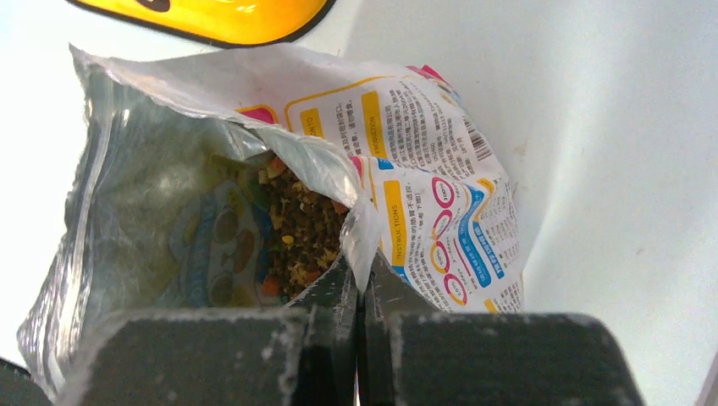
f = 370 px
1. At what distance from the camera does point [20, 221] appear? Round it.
43 cm
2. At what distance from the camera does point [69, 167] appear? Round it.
42 cm
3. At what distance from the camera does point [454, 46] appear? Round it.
39 cm
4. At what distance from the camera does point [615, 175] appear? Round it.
38 cm
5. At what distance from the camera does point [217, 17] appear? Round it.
38 cm
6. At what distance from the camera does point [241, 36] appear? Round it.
39 cm
